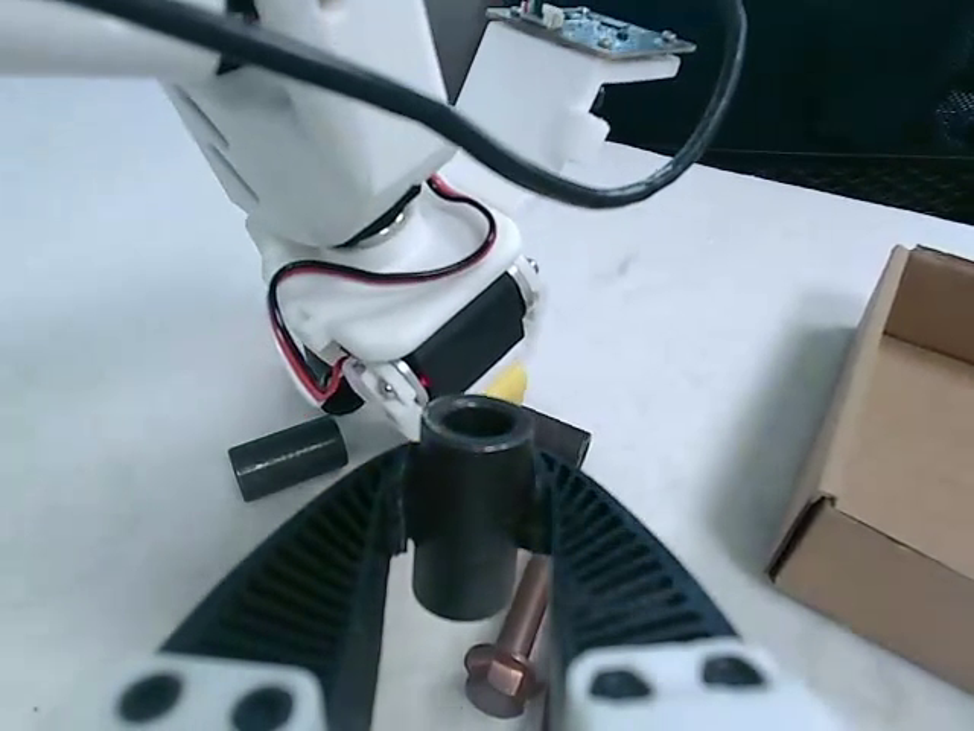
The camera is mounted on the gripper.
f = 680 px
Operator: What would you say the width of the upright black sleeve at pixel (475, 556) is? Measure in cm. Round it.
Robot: Roughly 2 centimetres.
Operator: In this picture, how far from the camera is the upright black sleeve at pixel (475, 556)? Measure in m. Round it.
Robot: It's about 0.11 metres away.
